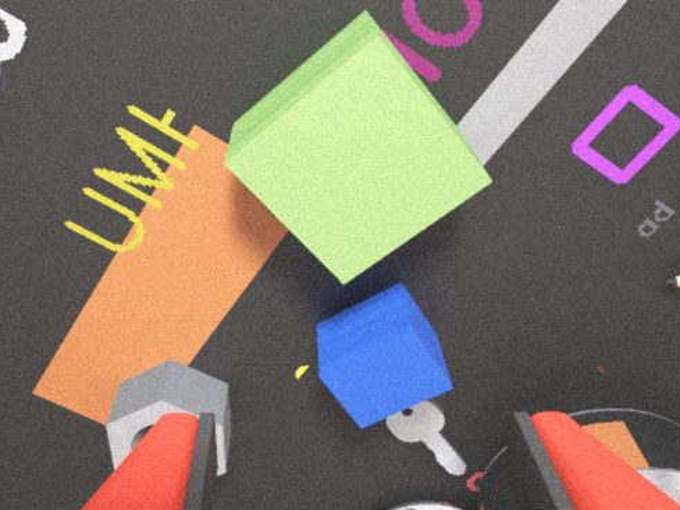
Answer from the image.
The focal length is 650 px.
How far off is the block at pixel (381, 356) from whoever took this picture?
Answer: About 194mm
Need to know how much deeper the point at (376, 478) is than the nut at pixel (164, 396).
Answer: About 52mm
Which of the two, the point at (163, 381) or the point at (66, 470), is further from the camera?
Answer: The point at (66, 470)
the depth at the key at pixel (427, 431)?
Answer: About 242mm
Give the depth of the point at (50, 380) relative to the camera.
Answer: About 226mm
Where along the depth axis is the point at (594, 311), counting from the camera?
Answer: About 223mm
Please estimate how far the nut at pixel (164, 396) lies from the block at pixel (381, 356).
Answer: About 72mm
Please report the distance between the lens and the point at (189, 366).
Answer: About 226mm
